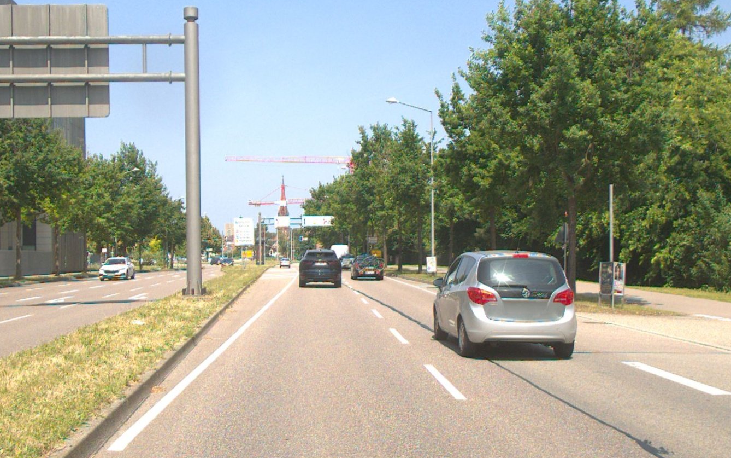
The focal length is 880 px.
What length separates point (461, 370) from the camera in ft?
39.2

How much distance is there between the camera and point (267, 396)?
31.1 feet

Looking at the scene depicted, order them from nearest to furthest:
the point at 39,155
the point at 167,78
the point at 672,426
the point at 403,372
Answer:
the point at 672,426, the point at 403,372, the point at 167,78, the point at 39,155

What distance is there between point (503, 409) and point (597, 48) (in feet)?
67.7

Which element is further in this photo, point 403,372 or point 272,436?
point 403,372

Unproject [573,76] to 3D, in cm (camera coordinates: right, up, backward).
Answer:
(576, 404, -2498)

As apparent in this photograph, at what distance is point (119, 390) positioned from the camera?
8234 millimetres

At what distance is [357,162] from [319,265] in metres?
40.6

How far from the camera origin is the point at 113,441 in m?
7.00

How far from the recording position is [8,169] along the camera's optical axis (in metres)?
52.4

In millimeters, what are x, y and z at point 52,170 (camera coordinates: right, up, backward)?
(-19638, 3508, -54428)

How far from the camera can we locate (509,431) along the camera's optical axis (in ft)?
25.5

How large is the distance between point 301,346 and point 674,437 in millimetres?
7926

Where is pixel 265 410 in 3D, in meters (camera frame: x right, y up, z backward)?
(-0.99, -1.71, -8.65)

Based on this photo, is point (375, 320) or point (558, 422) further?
point (375, 320)

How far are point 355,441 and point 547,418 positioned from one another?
87.7 inches

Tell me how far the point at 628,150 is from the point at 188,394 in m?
21.0

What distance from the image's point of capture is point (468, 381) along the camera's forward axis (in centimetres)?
1099

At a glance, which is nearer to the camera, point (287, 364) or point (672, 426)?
point (672, 426)

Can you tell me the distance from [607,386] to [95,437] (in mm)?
6467

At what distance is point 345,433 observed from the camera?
298 inches

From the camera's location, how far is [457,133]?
3725 centimetres

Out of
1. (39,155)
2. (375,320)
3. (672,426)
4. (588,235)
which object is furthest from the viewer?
(39,155)
